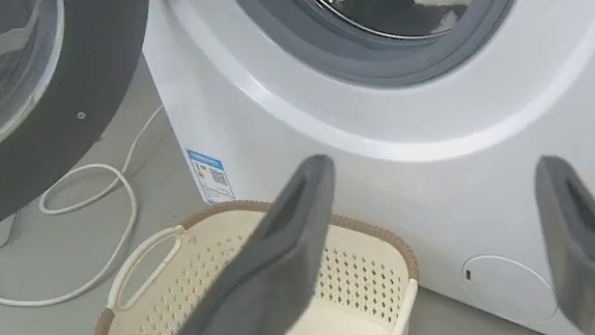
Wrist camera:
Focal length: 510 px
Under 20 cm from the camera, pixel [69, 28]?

No

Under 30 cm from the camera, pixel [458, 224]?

No

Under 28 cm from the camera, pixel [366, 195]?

No

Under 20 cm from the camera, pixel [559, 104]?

No

